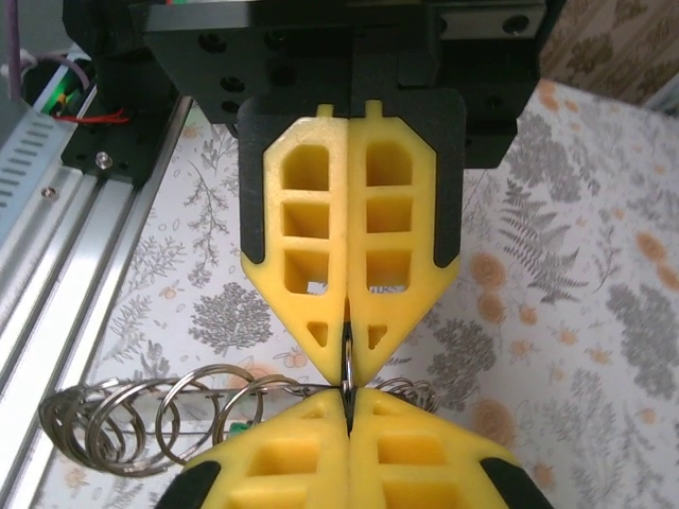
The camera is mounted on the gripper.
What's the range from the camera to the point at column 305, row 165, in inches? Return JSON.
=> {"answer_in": 3.9}
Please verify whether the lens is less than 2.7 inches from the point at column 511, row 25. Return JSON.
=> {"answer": false}
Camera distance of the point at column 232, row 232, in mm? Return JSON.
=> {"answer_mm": 365}
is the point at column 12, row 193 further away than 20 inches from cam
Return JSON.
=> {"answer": false}
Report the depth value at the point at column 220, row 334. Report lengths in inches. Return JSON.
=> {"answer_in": 12.6}
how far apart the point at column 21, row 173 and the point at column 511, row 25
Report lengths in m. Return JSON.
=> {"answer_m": 0.393}
